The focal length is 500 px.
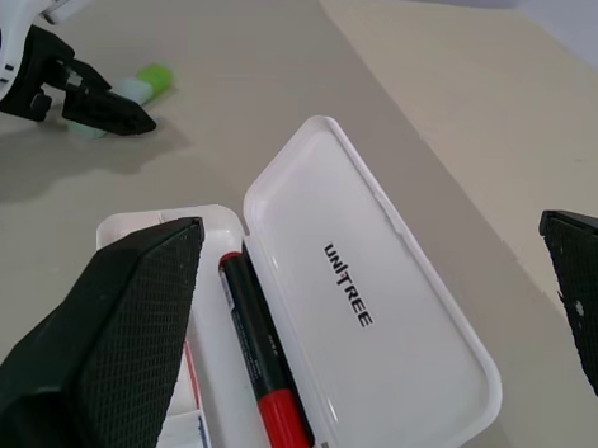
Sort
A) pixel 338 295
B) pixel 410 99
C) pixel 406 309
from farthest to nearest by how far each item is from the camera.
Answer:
pixel 410 99 → pixel 338 295 → pixel 406 309

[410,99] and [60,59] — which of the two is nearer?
[60,59]

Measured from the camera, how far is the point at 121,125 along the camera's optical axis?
0.39m

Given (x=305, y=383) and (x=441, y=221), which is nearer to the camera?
(x=305, y=383)

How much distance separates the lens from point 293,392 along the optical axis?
0.828 feet

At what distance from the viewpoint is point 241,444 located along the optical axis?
0.816 ft

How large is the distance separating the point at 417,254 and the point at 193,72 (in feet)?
1.12

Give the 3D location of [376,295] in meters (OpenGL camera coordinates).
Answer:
(0.038, -0.034, -0.242)

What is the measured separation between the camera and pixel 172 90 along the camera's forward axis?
0.46 metres

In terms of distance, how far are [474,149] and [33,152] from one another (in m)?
0.37

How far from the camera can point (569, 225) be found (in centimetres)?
8.8

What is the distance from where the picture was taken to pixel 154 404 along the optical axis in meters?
0.08

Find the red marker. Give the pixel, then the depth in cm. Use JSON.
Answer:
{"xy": [263, 358], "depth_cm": 26.2}

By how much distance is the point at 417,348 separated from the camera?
0.706 feet

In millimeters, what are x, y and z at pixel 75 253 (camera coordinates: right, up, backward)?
(-136, -17, -316)

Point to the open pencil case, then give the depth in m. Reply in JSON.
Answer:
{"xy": [366, 312], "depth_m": 0.245}

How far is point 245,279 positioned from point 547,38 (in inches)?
26.67

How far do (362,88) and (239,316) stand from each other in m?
0.32

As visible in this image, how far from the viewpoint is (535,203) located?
42.3cm
